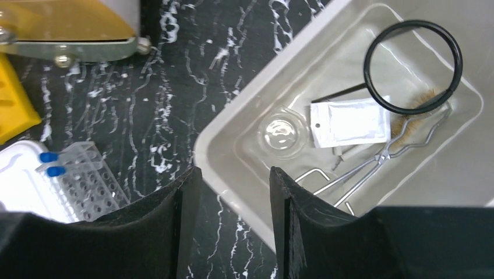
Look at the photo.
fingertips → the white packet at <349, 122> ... 23 centimeters
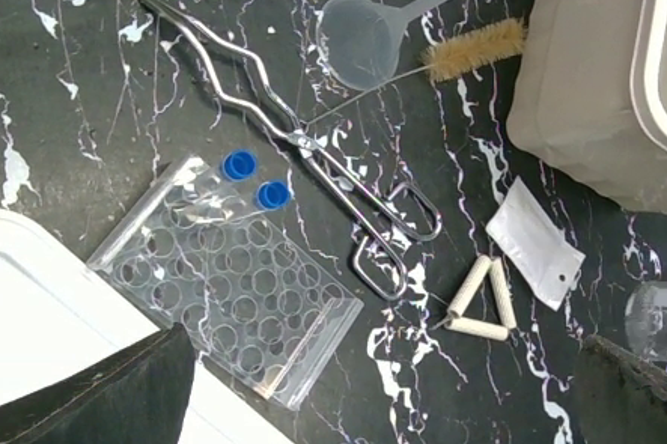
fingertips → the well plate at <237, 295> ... 24 centimeters
